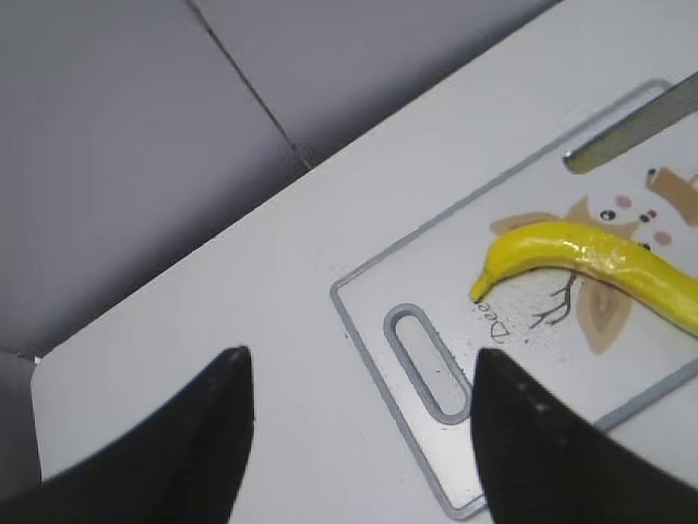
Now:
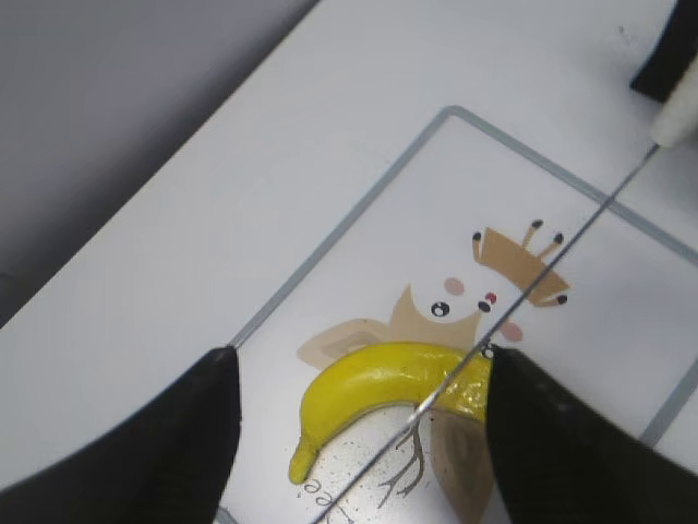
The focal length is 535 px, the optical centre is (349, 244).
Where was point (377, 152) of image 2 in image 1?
[585, 101]
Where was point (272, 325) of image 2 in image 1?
[476, 206]
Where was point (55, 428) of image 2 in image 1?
[323, 243]
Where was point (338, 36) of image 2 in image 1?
[573, 16]
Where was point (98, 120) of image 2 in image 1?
[388, 56]
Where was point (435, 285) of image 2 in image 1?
[608, 198]
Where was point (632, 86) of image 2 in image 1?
out of view
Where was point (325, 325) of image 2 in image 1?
[515, 212]
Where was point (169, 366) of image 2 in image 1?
[401, 220]
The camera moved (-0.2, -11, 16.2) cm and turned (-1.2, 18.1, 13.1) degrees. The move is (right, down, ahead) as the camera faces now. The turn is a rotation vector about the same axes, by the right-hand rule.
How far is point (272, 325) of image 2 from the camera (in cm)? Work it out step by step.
In image 1: (476, 206)
Lens distortion: small
Without the rotation = (476, 206) rotated by (1.2, -18.1, -13.1) degrees = (293, 188)
Shift in y = 188 - 325 = -137 px
Pixels from centre = 188 - 244 = -56 px
Depth = (focal length · move down - pixels from centre · move ahead) / shift = (535 · (-11) - (-56) · 16.2) / (-137) = (-5885 - (-907.2)) / (-137) = -4977.8 / (-137) = 36.3 cm
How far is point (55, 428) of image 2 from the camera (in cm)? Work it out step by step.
In image 1: (323, 243)
Lens distortion: small
Without the rotation = (323, 243) rotated by (1.2, -18.1, -13.1) degrees = (146, 258)
Shift in y = 258 - 428 = -170 px
Pixels from centre = 258 - 244 = 14 px
Depth = (focal length · move down - pixels from centre · move ahead) / shift = (535 · (-11) - 14 · 16.2) / (-170) = (-5885 - 226.8) / (-170) = -6111.8 / (-170) = 36.0 cm
